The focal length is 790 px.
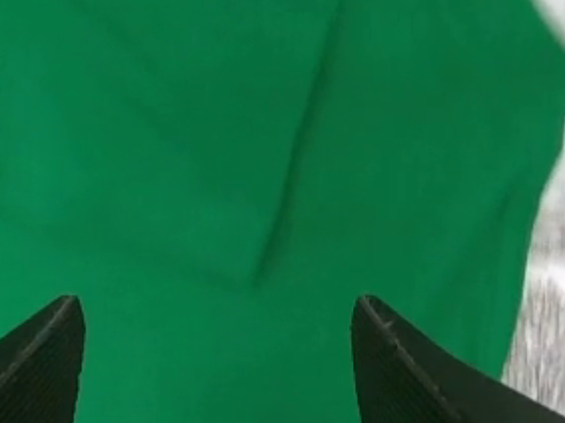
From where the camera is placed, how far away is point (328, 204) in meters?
0.25

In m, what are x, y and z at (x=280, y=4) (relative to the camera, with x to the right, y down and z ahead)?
(-0.001, -0.062, 0.236)

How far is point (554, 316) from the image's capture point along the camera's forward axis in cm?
24.7

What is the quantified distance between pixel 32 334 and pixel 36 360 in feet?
0.03

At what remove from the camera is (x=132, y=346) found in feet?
0.87

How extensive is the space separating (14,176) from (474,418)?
20.3cm

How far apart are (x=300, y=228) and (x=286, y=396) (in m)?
0.06

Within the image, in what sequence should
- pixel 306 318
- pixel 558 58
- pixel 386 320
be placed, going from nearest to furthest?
pixel 386 320
pixel 558 58
pixel 306 318

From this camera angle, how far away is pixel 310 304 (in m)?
0.26

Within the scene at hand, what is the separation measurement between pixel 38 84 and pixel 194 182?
0.06 m

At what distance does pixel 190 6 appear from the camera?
0.24 meters

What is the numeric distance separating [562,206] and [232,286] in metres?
0.10

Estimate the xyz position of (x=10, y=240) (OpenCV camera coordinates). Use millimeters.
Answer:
(-93, 10, 263)

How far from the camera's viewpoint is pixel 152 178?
251mm

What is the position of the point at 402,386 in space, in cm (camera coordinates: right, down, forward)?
(1.6, 2.4, 10.9)

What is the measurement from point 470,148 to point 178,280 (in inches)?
3.98

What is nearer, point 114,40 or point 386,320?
point 386,320

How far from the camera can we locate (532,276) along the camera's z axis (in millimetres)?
246

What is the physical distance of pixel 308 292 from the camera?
10.00 inches

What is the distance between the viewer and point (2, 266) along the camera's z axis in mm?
266

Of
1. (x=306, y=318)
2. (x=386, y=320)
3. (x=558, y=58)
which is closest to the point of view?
(x=386, y=320)

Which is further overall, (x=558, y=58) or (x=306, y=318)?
(x=306, y=318)

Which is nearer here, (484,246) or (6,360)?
(6,360)
